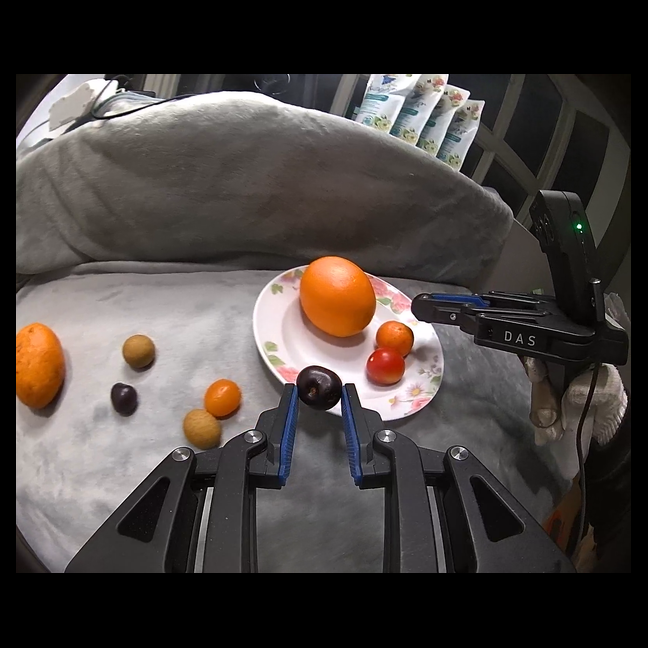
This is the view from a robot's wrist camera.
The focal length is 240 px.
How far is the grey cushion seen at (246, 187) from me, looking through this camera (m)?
0.197 meters

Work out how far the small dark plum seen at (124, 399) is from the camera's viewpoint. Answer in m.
0.120 meters

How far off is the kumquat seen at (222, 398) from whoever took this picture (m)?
0.146 meters

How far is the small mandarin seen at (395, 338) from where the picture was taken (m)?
0.210 meters

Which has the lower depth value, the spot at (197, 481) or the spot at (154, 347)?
the spot at (197, 481)

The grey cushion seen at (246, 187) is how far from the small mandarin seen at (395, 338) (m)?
0.200 meters

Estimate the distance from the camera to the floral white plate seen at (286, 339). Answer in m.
0.200 meters

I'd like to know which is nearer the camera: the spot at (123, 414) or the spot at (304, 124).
the spot at (123, 414)

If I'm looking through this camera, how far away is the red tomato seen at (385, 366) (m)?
0.191 meters

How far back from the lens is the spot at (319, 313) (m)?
0.204 meters

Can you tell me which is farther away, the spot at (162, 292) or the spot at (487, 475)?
the spot at (162, 292)

